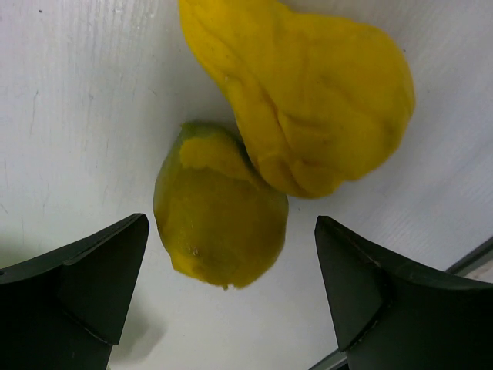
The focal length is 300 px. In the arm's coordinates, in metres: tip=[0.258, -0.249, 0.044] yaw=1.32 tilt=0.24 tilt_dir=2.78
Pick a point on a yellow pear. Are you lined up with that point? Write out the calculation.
Yellow pear: pixel (308, 92)
Going straight down, the gripper lands at: (229, 221)
Offset right in the image ≈ 0.025 m
Offset up in the image ≈ 0.073 m
Image right, in the arm's axes = (cos(yaw), sin(yaw)) = (cos(1.32), sin(1.32)) = (0.248, 0.969)
Image up, in the arm's axes = (-sin(yaw), cos(yaw)) = (-0.969, 0.248)
Move = offset right × image right + offset up × image up = 0.025 × (0.248, 0.969) + 0.073 × (-0.969, 0.248) = (-0.065, 0.042) m
Goal = tip + move = (0.258, -0.249) + (-0.065, 0.042) = (0.193, -0.207) m
Length of the move = √((-0.065)² + 0.042²) = 0.077 m
Lined up (within 0.02 m)? 0.077 ≥ 0.02, so no
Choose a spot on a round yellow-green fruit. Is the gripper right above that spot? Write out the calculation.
Round yellow-green fruit: pixel (219, 220)
Going straight down, the gripper lands at: (229, 221)
Offset right in the image ≈ -0.003 m
Offset up in the image ≈ 0.022 m
Image right, in the arm's axes = (cos(yaw), sin(yaw)) = (cos(1.32), sin(1.32)) = (0.248, 0.969)
Image up, in the arm's axes = (-sin(yaw), cos(yaw)) = (-0.969, 0.248)
Move = offset right × image right + offset up × image up = -0.003 × (0.248, 0.969) + 0.022 × (-0.969, 0.248) = (-0.022, 0.003) m
Goal = tip + move = (0.258, -0.249) + (-0.022, 0.003) = (0.236, -0.246) m
Length of the move = √((-0.022)² + 0.003²) = 0.022 m
Lined up (within 0.02 m)? 0.022 ≥ 0.02, so no
